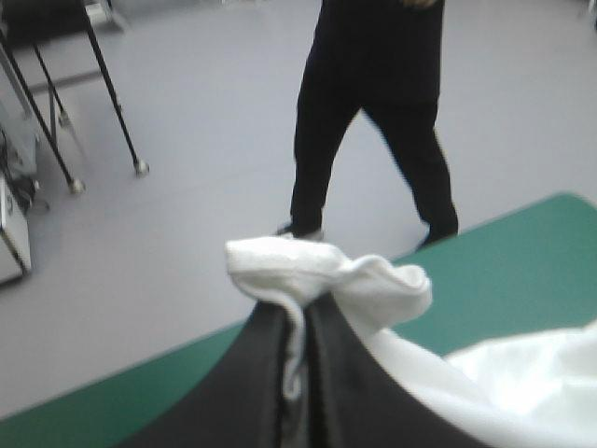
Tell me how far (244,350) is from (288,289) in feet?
0.097

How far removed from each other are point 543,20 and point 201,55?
2709 millimetres

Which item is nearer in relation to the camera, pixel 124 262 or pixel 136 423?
pixel 136 423

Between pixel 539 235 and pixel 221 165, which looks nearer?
pixel 539 235

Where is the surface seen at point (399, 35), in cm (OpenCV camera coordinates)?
(25.0, -39.6, 110.7)

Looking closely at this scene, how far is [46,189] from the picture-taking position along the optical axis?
2574 mm

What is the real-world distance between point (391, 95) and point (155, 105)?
2.344 metres

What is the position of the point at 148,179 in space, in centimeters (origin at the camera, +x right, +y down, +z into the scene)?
(-80.0, -11.7, 253.9)

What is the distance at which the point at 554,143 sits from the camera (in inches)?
93.57

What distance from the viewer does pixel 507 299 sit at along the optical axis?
28.56 inches

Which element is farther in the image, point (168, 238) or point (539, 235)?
point (168, 238)

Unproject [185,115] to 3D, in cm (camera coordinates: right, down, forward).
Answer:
(-72.7, -57.0, 307.0)

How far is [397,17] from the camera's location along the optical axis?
3.542 ft

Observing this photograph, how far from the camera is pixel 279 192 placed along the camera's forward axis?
2.336 m

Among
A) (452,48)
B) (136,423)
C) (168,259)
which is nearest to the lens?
(136,423)

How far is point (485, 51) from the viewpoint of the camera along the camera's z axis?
3.257 meters

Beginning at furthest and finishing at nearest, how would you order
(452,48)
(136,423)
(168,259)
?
1. (452,48)
2. (168,259)
3. (136,423)

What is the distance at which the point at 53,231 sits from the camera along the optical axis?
228.6 cm

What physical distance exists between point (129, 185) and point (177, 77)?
4.447 feet

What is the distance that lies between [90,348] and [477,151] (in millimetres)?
1999

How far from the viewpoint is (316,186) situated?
1773 mm

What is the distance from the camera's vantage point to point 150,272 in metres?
2.008

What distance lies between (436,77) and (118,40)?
12.398ft
